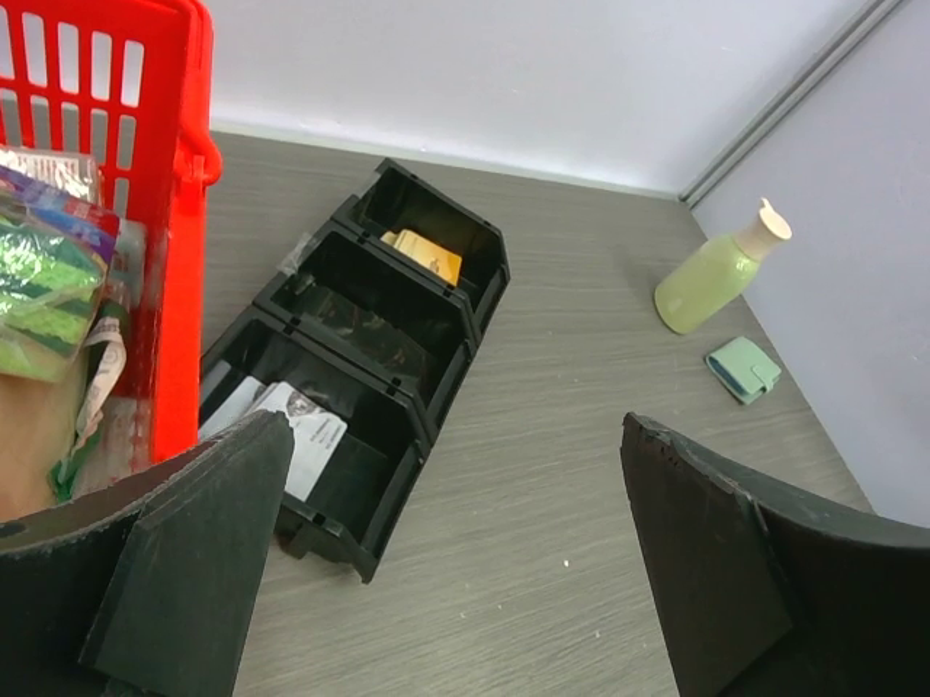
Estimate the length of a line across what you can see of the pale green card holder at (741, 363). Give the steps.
Actual size ≈ 7.9 cm
Opposite edges: (722, 347), (766, 391)
Size in pixels = √((766 − 722)² + (391 − 347)²) = 62 px
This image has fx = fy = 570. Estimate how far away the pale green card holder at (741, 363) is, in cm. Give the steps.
Distance from the camera = focal length × actual size / size in pixels = 570 × 7.9 / 62 = 72.6 cm
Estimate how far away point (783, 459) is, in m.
0.723
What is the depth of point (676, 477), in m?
0.110
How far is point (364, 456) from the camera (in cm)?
47.3
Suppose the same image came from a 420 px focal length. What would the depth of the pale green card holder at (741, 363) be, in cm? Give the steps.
Distance from the camera = focal length × actual size / size in pixels = 420 × 7.9 / 62 = 53.5 cm
